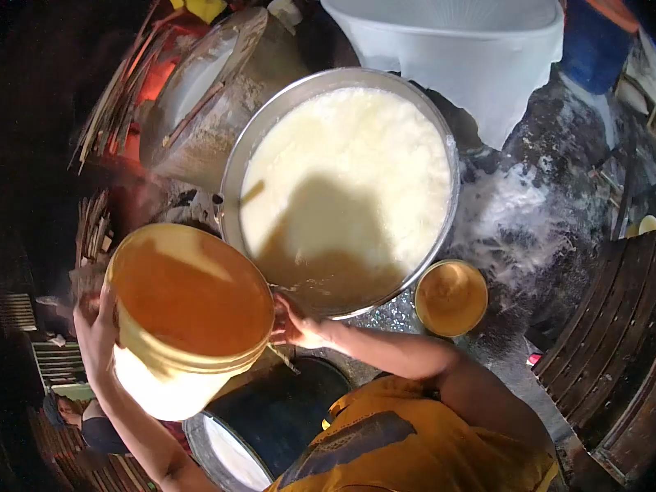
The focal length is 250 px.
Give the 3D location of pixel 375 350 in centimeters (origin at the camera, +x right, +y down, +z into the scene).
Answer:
(7.9, 17.5, 39.4)

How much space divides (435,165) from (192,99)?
6.031 feet

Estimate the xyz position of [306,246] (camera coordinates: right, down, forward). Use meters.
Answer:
(-0.067, 0.002, 0.778)

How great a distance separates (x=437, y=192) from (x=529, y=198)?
0.978 m

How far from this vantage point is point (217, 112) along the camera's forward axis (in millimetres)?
982

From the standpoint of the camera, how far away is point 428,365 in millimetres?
345

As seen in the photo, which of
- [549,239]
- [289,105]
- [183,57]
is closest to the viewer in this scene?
[289,105]

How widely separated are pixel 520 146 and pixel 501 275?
0.813m

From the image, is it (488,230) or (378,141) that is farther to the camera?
(488,230)

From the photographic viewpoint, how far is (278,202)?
845 mm

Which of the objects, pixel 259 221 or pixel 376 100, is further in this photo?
pixel 259 221

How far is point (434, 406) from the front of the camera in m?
0.252

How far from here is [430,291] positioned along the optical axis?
1.268 metres

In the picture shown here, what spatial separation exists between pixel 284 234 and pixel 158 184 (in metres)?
2.349

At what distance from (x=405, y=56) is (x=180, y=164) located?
1.169m

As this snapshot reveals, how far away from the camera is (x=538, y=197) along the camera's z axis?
1059 millimetres

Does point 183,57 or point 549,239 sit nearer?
point 549,239

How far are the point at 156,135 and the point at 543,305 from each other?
281.5 cm

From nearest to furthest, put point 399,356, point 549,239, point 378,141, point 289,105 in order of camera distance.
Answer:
point 399,356 < point 378,141 < point 289,105 < point 549,239

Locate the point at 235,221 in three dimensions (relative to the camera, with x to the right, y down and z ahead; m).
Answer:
(-0.354, -0.096, 0.924)

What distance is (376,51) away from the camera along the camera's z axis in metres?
0.598

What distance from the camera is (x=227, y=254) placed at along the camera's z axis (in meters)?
0.508

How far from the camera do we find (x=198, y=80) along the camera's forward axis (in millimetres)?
1458
